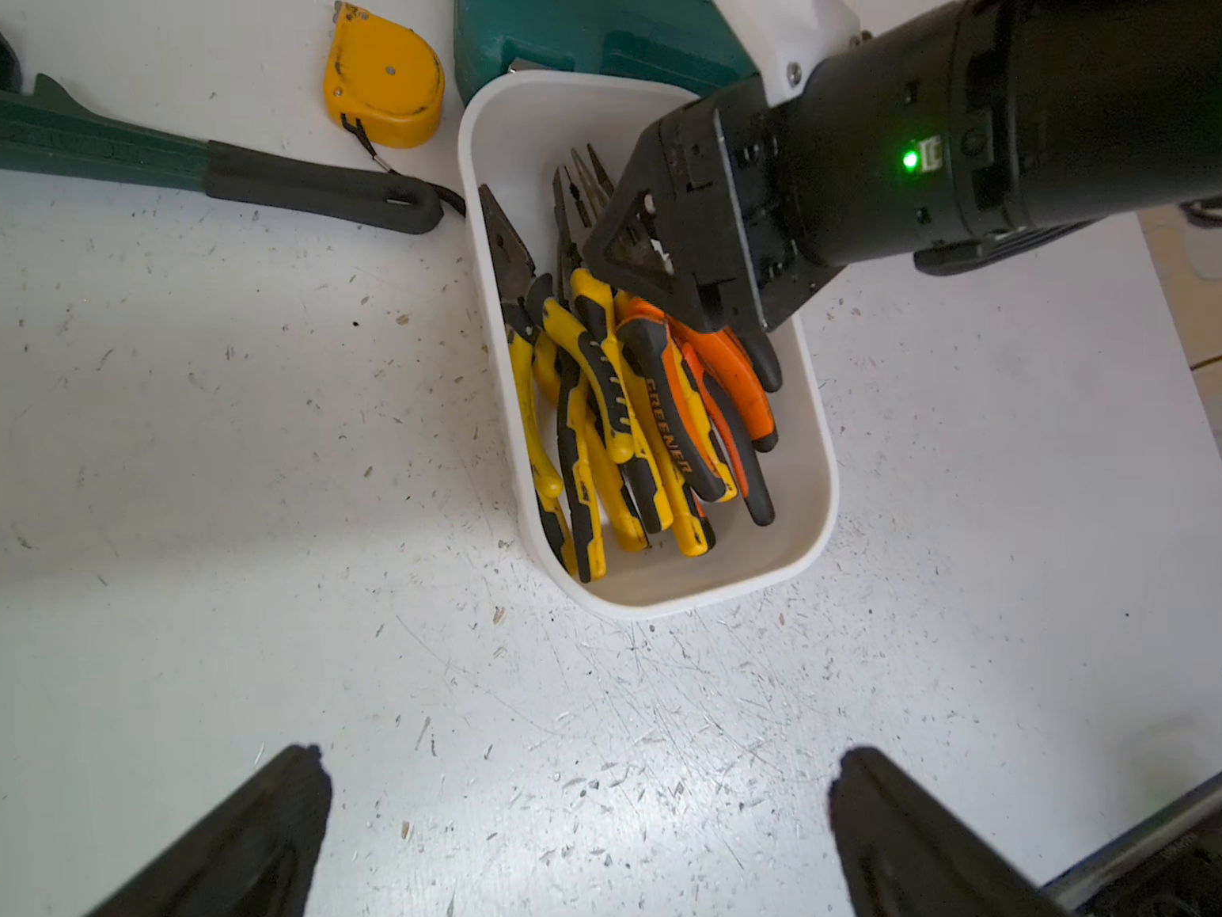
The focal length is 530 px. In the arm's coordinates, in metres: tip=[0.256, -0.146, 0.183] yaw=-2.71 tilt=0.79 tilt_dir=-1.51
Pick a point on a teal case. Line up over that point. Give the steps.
Teal case: at (589, 37)
Going straight down, the gripper lands at: (461, 678)
Gap right in the image ≈ 0.043 m
Gap up in the image ≈ 0.305 m
Image right, in the arm's axes = (cos(yaw), sin(yaw)) = (cos(-2.71), sin(-2.71)) = (-0.908, -0.418)
Image up, in the arm's axes = (-sin(yaw), cos(yaw)) = (0.418, -0.908)
Move = gap right × image right + gap up × image up = 0.043 × (-0.908, -0.418) + 0.305 × (0.418, -0.908) = (0.088, -0.295) m
New position = tip + move = (0.256, -0.146) + (0.088, -0.295) = (0.344, -0.441) m
Distance to move = √(0.088² + (-0.295)²) = 0.308 m
Lined up before moving (within 0.02 m)? 0.308 ≥ 0.02, so no
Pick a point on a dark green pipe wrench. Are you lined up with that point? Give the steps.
Dark green pipe wrench: at (73, 139)
Going straight down, the gripper lands at: (461, 678)
Gap right in the image ≈ -0.179 m
Gap up in the image ≈ 0.214 m
Image right, in the arm's axes = (cos(yaw), sin(yaw)) = (cos(-2.71), sin(-2.71)) = (-0.908, -0.418)
Image up, in the arm's axes = (-sin(yaw), cos(yaw)) = (0.418, -0.908)
Move = gap right × image right + gap up × image up = -0.179 × (-0.908, -0.418) + 0.214 × (0.418, -0.908) = (0.252, -0.119) m
New position = tip + move = (0.256, -0.146) + (0.252, -0.119) = (0.508, -0.265) m
Distance to move = √(0.252² + (-0.119)²) = 0.279 m
Lined up (within 0.02 m)? 0.279 ≥ 0.02, so no
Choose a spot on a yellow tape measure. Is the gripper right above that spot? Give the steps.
Yellow tape measure: at (385, 79)
Going straight down, the gripper lands at: (461, 678)
Gap right in the image ≈ -0.057 m
Gap up in the image ≈ 0.280 m
Image right, in the arm's axes = (cos(yaw), sin(yaw)) = (cos(-2.71), sin(-2.71)) = (-0.908, -0.418)
Image up, in the arm's axes = (-sin(yaw), cos(yaw)) = (0.418, -0.908)
Move = gap right × image right + gap up × image up = -0.057 × (-0.908, -0.418) + 0.280 × (0.418, -0.908) = (0.169, -0.230) m
New position = tip + move = (0.256, -0.146) + (0.169, -0.230) = (0.425, -0.376) m
Distance to move = √(0.169² + (-0.230)²) = 0.285 m
Lined up (within 0.02 m)? 0.285 ≥ 0.02, so no
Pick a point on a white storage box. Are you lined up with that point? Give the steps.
White storage box: at (808, 461)
Going straight down, the gripper lands at: (461, 678)
Gap right in the image ≈ 0.165 m
Gap up in the image ≈ 0.098 m
Image right, in the arm's axes = (cos(yaw), sin(yaw)) = (cos(-2.71), sin(-2.71)) = (-0.908, -0.418)
Image up, in the arm's axes = (-sin(yaw), cos(yaw)) = (0.418, -0.908)
Move = gap right × image right + gap up × image up = 0.165 × (-0.908, -0.418) + 0.098 × (0.418, -0.908) = (-0.109, -0.158) m
New position = tip + move = (0.256, -0.146) + (-0.109, -0.158) = (0.147, -0.304) m
Distance to move = √((-0.109)² + (-0.158)²) = 0.192 m
Lined up (within 0.02 m)? 0.192 ≥ 0.02, so no
